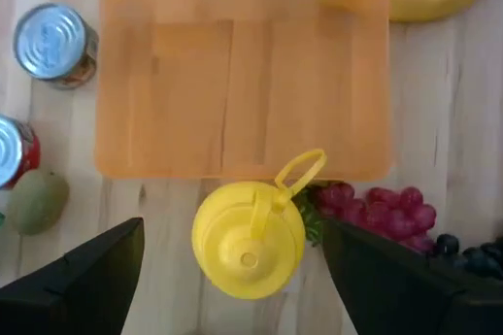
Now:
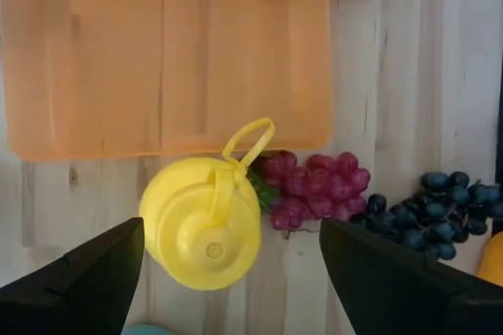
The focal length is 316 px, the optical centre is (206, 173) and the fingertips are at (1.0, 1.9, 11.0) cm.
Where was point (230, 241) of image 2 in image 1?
[264, 252]
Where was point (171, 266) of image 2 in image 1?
[214, 276]
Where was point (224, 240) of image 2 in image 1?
[258, 251]
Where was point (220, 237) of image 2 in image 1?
[254, 248]
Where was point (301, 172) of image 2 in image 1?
[359, 204]
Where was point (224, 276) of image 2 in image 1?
[261, 286]
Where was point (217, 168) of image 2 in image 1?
[259, 189]
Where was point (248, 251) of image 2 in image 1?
[284, 266]
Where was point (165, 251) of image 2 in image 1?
[209, 262]
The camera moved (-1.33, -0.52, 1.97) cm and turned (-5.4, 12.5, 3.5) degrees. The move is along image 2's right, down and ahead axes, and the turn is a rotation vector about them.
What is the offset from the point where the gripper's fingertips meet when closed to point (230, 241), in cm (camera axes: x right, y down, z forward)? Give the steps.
Match in image 1: (264, 252)
Lens distortion: small
With the camera's turn undone = (264, 252) rotated by (5.4, -12.5, -3.5) degrees = (198, 218)
Shift in x = 198 - 230 = -32 px
Pixels from centre = 198 - 206 = -8 px
Depth = (focal length × move right - pixels from centre × move ahead) / shift = (316 × (-1.33) - (-8) × 1.97) / (-32) = (-420.28 - (-15.76)) / (-32) = -404.52 / (-32) = 12.6 cm
Right of the camera = (x - centre x) × depth / focal length = (230 - 206) × 12.6 / 316 = 1.0 cm
Down from the camera = (y - centre y) × depth / focal length = (241 - 173) × 12.6 / 316 = 2.7 cm
Offset = (right, down, depth) - fingertips = (1.0, 2.7, 12.6) - (1.0, 1.9, 11.0) = (0.0, 0.8, 1.6) cm
Between the fingers? maybe
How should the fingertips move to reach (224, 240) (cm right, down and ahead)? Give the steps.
Match in image 1: (258, 251)
Lens distortion: small
With the camera's turn undone = (258, 251) rotated by (5.4, -12.5, -3.5) degrees = (192, 218)
Shift in x = 192 - 224 = -32 px
Pixels from centre = 192 - 206 = -14 px
Depth = (focal length × move right - pixels from centre × move ahead) / shift = (316 × (-1.33) - (-14) × 1.97) / (-32) = (-420.28 - (-27.58)) / (-32) = -392.7 / (-32) = 12.3 cm
Right of the camera = (x - centre x) × depth / focal length = (224 - 206) × 12.3 / 316 = 0.7 cm
Down from the camera = (y - centre y) × depth / focal length = (240 - 173) × 12.3 / 316 = 2.6 cm
Offset = (right, down, depth) - fingertips = (0.7, 2.6, 12.3) - (1.0, 1.9, 11.0) = (-0.3, 0.7, 1.3) cm
Between the fingers? maybe
